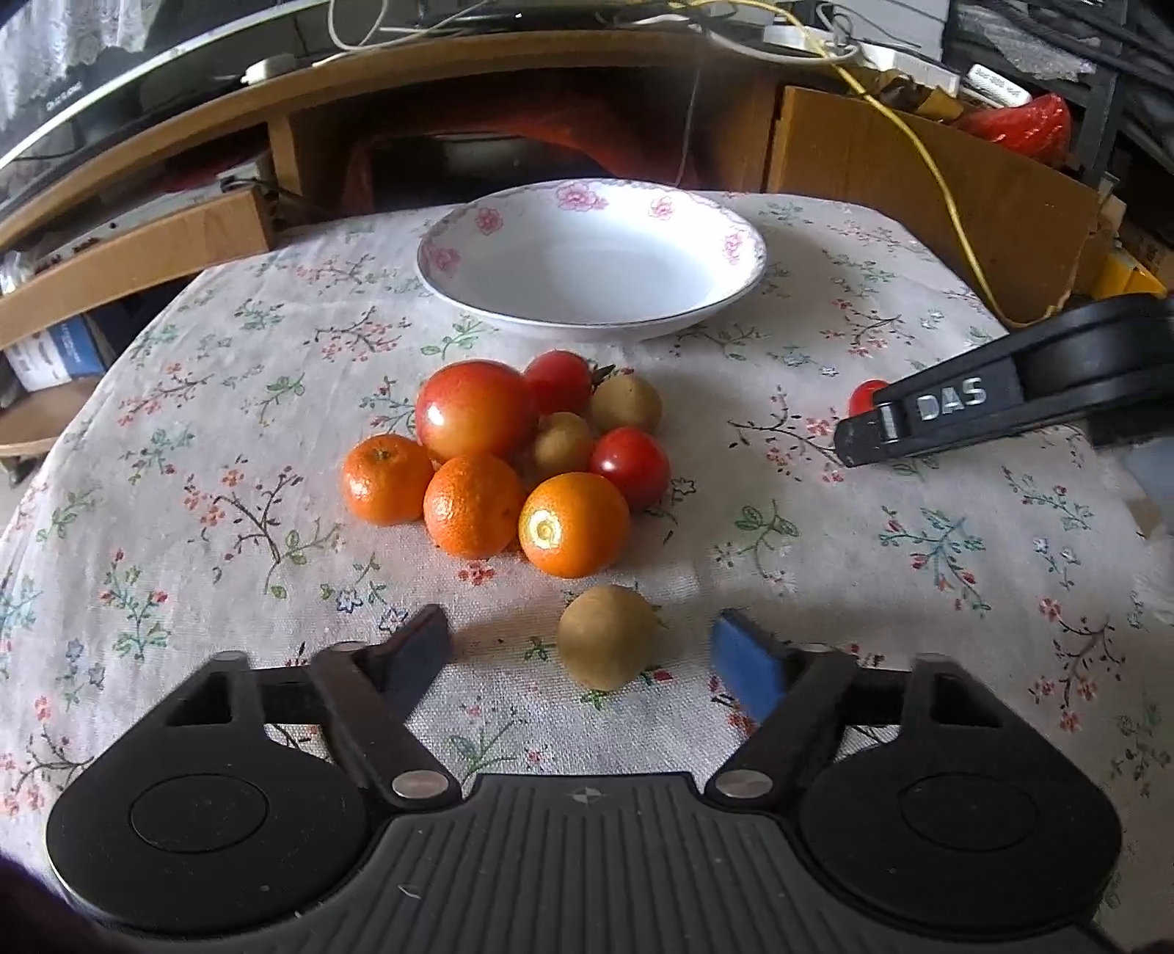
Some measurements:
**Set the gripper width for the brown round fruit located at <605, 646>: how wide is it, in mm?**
roughly 29 mm

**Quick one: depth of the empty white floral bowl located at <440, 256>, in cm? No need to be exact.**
roughly 27 cm

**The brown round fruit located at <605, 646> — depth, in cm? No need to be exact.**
roughly 14 cm

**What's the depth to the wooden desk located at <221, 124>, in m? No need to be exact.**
roughly 0.27 m

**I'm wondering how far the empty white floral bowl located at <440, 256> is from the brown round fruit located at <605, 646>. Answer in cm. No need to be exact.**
roughly 22 cm

